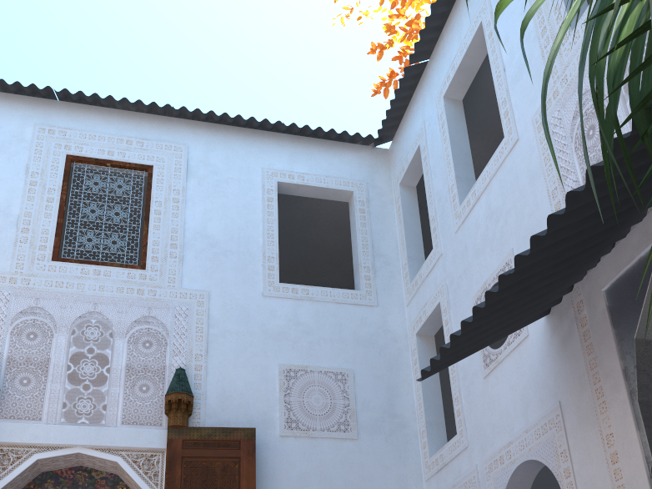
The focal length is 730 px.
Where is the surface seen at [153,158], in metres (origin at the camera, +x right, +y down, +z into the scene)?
(-1.36, -0.66, 5.97)

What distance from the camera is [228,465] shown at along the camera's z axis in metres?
4.55

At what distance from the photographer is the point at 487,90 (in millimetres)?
6189

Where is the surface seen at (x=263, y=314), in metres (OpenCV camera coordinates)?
(-0.47, 0.51, 5.40)

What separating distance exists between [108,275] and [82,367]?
744mm

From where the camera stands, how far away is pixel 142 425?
15.3ft

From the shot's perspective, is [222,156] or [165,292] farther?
[222,156]

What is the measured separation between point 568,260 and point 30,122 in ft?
14.8

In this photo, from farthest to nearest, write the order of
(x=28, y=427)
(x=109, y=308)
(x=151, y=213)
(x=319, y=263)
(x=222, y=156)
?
(x=319, y=263)
(x=222, y=156)
(x=151, y=213)
(x=109, y=308)
(x=28, y=427)

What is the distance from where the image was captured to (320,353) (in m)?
5.32

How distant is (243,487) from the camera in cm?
448

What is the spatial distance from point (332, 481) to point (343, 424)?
43cm

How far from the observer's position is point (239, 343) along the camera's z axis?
17.1 ft

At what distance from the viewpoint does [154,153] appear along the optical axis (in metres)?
6.00

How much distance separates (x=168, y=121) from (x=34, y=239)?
1.56m

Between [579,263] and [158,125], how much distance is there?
13.3ft

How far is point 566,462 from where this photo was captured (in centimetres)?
328

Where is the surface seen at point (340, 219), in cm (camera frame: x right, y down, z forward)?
(15, -24, 748)

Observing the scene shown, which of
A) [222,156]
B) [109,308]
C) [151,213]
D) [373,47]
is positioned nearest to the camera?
[109,308]

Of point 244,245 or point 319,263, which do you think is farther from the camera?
point 319,263

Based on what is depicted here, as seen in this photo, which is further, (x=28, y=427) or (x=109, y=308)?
(x=109, y=308)

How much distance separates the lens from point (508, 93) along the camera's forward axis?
175 inches

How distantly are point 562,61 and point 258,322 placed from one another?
2671 millimetres
